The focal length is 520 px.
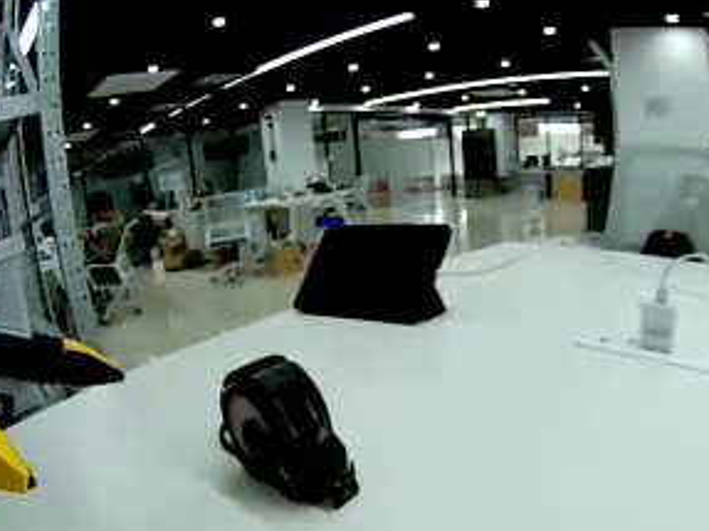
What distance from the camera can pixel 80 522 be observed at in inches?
12.44

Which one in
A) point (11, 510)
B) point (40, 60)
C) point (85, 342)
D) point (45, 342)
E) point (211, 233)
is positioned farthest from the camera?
point (211, 233)

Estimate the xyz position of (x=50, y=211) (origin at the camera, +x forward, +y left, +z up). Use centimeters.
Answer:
(95.6, 62.5, 14.4)

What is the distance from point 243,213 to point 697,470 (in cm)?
527.9

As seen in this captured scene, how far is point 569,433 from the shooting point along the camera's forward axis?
1.161ft

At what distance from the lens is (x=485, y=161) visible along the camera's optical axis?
16.742 feet

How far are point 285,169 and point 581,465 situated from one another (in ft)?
17.34

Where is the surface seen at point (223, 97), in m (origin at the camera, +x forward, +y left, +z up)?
(5.619, 1.480, 1.945)

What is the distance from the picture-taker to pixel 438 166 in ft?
16.88

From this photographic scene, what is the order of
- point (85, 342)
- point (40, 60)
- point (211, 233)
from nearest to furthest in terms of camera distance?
point (40, 60)
point (85, 342)
point (211, 233)

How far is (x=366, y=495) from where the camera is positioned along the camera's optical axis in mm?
314

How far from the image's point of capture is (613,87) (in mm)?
4992

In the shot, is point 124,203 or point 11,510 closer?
point 11,510

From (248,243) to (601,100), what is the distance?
13.180ft

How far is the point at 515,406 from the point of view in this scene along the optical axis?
0.41m

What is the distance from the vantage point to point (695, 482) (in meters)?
0.27

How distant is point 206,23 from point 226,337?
461.4 cm

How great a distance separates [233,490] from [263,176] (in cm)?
540.2

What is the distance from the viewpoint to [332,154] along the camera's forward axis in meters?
5.41

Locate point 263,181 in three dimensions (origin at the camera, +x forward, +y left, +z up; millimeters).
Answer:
(5496, 970, 915)

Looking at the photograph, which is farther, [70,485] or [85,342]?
[85,342]

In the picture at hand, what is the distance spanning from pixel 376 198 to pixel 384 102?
112.8 centimetres

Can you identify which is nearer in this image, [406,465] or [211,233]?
[406,465]
